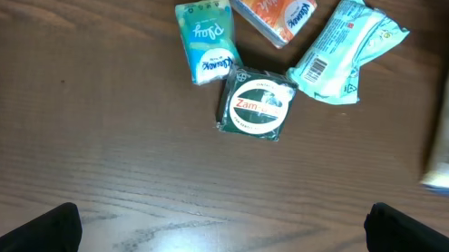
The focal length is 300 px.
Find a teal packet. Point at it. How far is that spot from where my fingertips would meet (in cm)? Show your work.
Where the fingertips would meet: at (218, 220), depth ≈ 9.5 cm
Teal packet: at (361, 33), depth ≈ 29.0 cm
Forward = object depth - fingertip depth = 29.0 - 9.5 = 19.5 cm
Right of the fingertips ≈ 13.9 cm
Down from the fingertips ≈ -11.5 cm
Straight-line distance = sqrt(forward^2 + right^2 + down^2) = sqrt(19.5^2 + 13.9^2 + (-11.5)^2) = 26.6 cm
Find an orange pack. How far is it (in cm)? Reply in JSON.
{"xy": [275, 6], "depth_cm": 28.3}
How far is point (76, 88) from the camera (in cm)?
29.1
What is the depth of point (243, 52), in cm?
31.3
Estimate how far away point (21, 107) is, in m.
0.284
